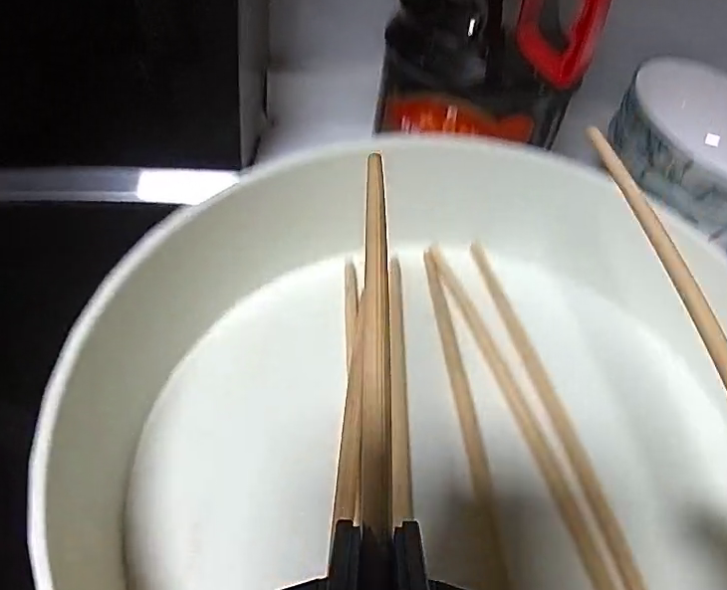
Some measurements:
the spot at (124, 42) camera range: 27.7 cm
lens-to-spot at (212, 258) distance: 23.4 cm
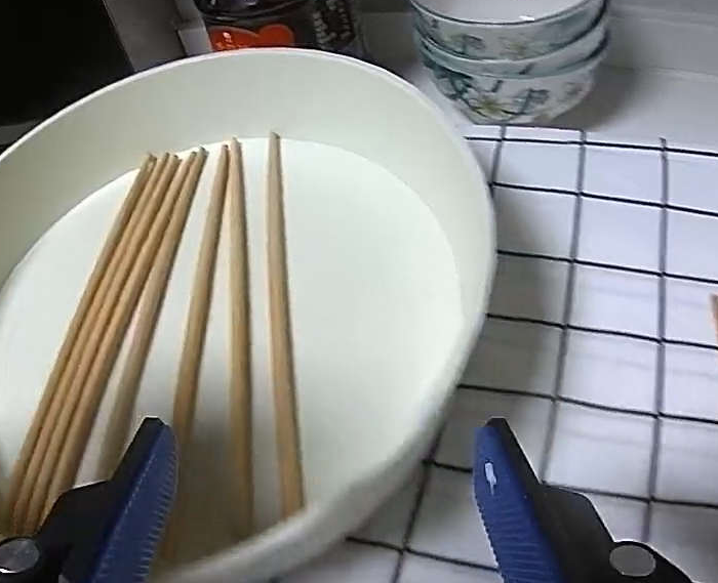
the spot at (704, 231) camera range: 29.7 cm
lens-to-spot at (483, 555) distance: 22.9 cm
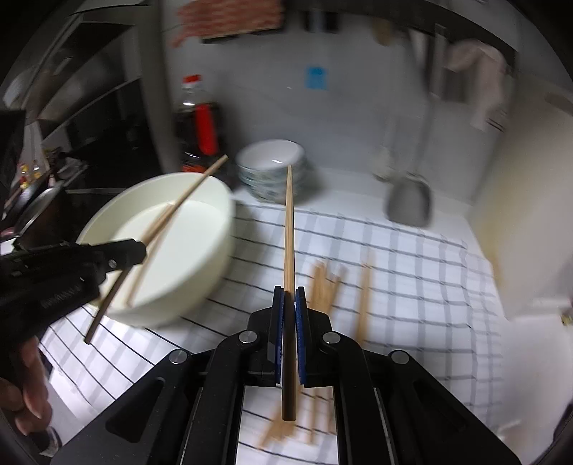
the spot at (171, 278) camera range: 27.7 cm
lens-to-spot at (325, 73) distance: 30.0 cm
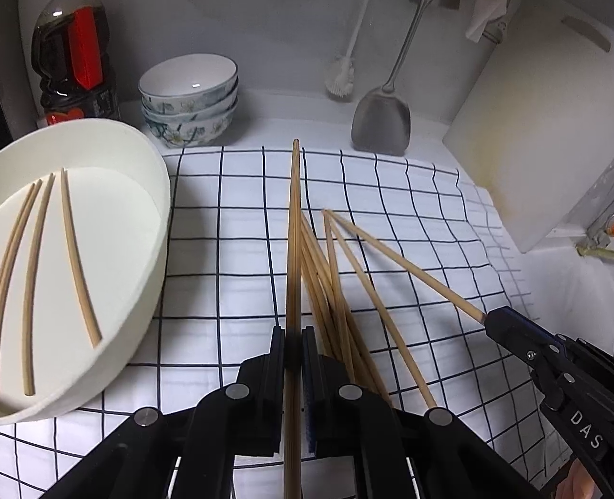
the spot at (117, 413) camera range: 15.4 cm
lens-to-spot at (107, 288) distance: 18.7 cm
